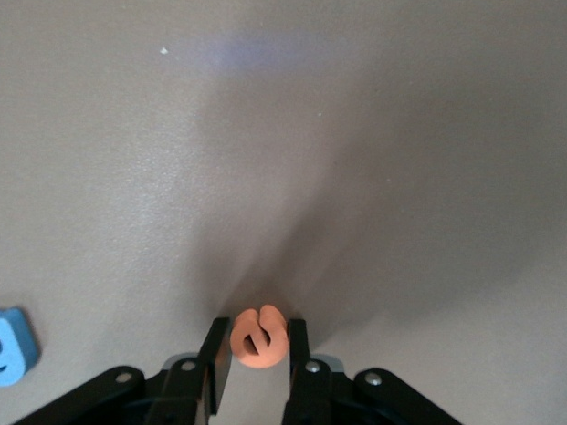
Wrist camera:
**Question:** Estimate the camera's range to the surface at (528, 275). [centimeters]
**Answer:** 15.3

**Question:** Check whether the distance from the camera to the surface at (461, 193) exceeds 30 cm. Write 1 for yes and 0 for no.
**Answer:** 0

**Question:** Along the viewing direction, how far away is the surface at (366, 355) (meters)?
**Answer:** 0.162

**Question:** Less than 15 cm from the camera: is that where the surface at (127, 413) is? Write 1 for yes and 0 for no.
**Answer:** 1

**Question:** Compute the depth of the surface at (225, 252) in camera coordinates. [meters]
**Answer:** 0.152

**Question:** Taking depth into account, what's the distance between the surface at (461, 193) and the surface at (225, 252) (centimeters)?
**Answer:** 10.2

